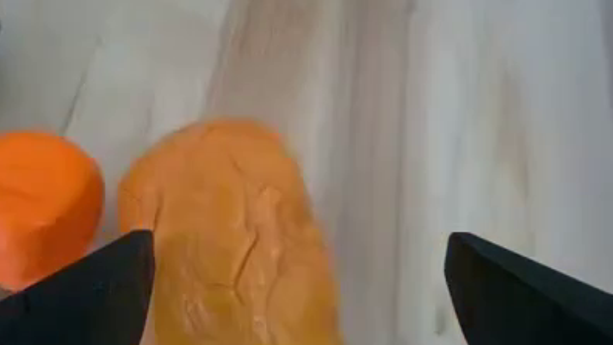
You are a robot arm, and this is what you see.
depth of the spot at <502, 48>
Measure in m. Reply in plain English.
Looking through the camera, the spot at <502, 48> is about 0.230 metres away.

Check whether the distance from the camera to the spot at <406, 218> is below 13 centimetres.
no

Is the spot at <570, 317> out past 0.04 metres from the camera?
yes

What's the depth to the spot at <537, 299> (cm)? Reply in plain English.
Relative to the camera, the spot at <537, 299> sits at a depth of 8.1 centimetres.

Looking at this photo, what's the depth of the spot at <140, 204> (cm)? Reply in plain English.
Measured from the camera, the spot at <140, 204> is 11.8 centimetres away.

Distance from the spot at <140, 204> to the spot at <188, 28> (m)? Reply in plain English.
The vector from the spot at <188, 28> to the spot at <140, 204> has a length of 0.096 metres.

